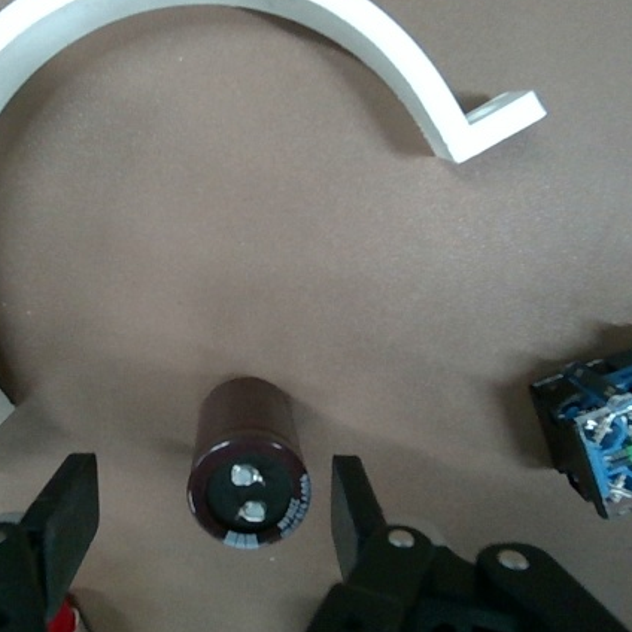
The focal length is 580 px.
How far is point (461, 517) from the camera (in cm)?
19.0
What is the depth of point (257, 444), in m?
0.14
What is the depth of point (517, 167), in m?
0.17
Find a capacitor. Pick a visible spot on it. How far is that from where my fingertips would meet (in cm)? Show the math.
Where the fingertips would meet: pixel (214, 512), depth ≈ 16.4 cm
Capacitor: pixel (248, 489), depth ≈ 13.6 cm
Ahead = object depth − fingertip depth = 13.6 − 16.4 = -2.8 cm
Right of the fingertips ≈ 1.0 cm
Down from the fingertips ≈ -1.6 cm
Straight-line distance = √(ahead² + right² + down²) = √((-2.8)² + 1.0² + (-1.6)²) = 3.4 cm
